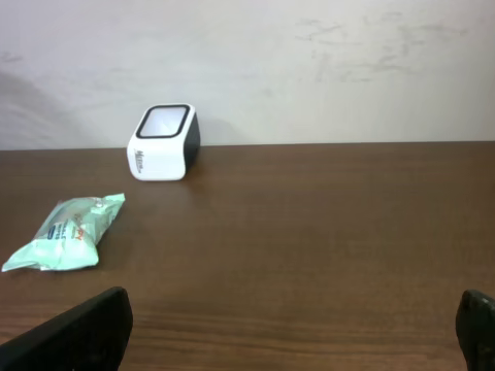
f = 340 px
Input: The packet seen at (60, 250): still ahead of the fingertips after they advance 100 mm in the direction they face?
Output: Yes.
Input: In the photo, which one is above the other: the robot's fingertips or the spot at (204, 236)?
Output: The spot at (204, 236).
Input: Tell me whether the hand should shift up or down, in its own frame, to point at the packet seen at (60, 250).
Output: Down.
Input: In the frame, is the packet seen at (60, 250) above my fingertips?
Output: Yes.
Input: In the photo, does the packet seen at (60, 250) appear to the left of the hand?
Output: Yes.
